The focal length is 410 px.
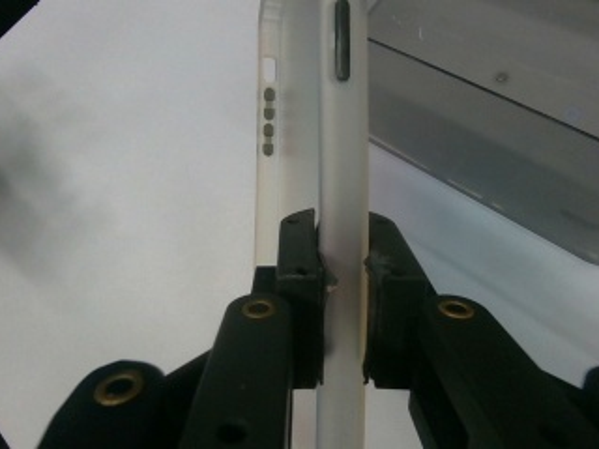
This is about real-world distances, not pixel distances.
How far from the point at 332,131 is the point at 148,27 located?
13.64 inches

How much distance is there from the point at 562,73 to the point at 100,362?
0.349 metres

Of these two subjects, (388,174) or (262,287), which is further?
(388,174)

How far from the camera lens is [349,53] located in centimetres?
8.0

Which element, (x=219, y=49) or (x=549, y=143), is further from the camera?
(x=219, y=49)

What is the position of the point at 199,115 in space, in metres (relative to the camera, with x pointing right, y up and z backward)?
(-0.077, 0.084, -0.310)

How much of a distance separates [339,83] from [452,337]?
51 mm

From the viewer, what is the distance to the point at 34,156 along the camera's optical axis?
0.334 metres

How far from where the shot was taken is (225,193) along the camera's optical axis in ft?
0.927

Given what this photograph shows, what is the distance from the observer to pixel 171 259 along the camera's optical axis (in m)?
0.275

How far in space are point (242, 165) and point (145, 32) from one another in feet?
0.570

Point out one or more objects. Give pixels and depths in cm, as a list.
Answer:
- slab [337, 141]: 8.1 cm
- box [534, 141]: 24.8 cm

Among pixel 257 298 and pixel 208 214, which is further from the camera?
pixel 208 214

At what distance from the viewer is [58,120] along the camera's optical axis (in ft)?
1.120

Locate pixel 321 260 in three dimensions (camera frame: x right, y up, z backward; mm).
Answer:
(4, -7, -83)

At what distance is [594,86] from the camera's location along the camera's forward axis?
25.1 cm

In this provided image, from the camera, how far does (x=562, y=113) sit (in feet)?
0.819

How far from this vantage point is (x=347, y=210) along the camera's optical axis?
0.082 meters
